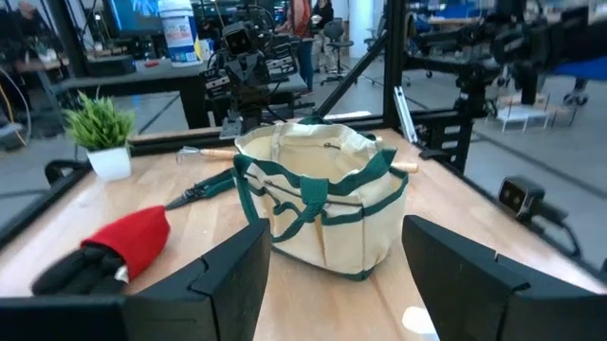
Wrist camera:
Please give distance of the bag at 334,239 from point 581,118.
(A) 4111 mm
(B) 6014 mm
(A)
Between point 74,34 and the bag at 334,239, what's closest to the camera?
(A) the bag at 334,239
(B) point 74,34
(A)
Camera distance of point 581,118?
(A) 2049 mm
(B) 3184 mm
(B)
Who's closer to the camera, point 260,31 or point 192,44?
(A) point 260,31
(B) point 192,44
(A)
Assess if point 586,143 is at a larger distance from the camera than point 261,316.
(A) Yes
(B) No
(A)
